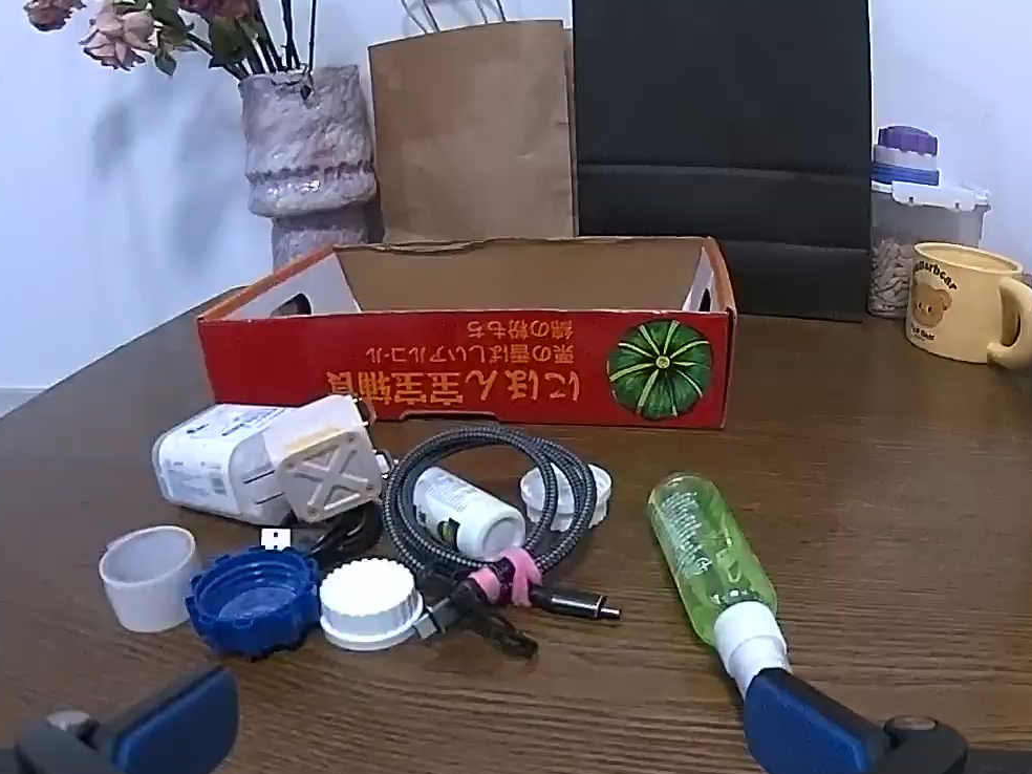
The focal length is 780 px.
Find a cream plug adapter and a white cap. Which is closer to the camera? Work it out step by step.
Cream plug adapter: pixel (330, 467), depth ≈ 32.8 cm
White cap: pixel (369, 605), depth ≈ 28.7 cm
Compare the depths: 28.7 < 32.8
Closer to the camera: white cap
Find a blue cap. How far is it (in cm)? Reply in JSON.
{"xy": [254, 603], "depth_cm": 29.7}
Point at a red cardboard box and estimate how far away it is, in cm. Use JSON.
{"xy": [472, 367], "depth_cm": 44.7}
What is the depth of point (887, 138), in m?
0.554
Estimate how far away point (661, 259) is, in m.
0.609
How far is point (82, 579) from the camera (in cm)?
34.1
